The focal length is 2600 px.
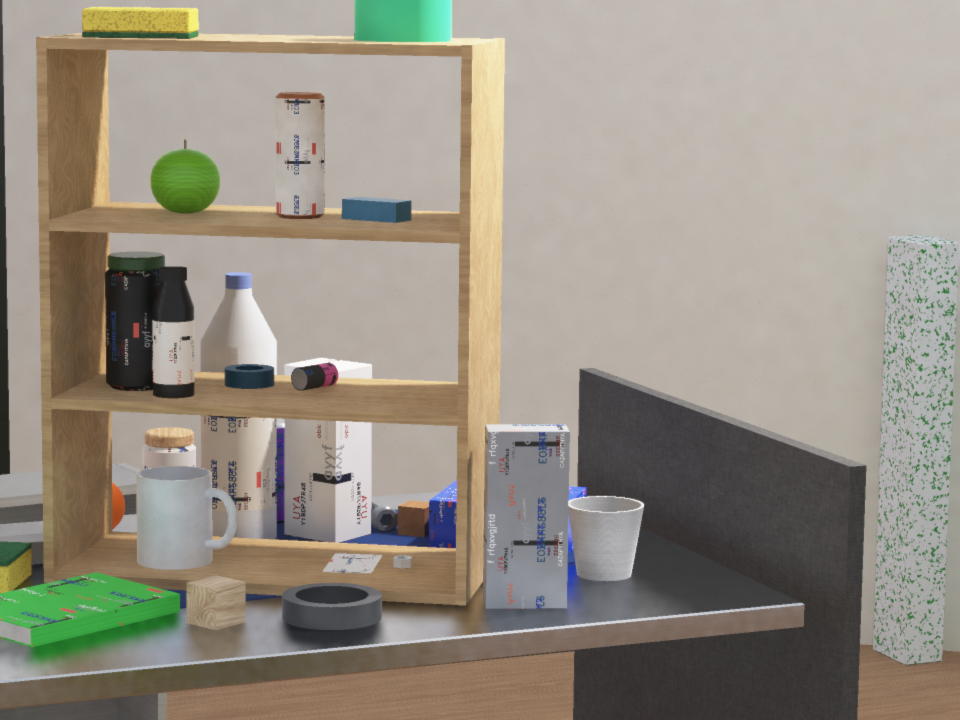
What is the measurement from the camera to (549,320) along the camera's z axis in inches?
240.59

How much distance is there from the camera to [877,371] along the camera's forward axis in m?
5.938

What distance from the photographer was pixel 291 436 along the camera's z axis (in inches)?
119.74

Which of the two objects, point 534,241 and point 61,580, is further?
point 534,241

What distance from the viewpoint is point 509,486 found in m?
2.721

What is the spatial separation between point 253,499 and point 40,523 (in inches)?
11.44

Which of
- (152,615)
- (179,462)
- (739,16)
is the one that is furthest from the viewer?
(739,16)

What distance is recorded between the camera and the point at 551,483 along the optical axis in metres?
2.724

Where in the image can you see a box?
[526,516]

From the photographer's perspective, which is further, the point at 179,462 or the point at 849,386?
the point at 849,386

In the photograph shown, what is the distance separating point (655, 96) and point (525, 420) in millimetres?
828

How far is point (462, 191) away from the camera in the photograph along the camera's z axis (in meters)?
2.680

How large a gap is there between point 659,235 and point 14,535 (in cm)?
326.3

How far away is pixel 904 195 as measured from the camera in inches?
230.86

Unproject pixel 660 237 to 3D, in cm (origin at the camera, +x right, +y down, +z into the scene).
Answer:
(41.8, -28.4, 601.6)

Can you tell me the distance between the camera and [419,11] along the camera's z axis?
8.937 feet

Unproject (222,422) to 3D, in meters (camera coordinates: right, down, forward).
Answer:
(-0.296, 0.072, 2.990)

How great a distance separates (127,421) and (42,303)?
144.43 inches
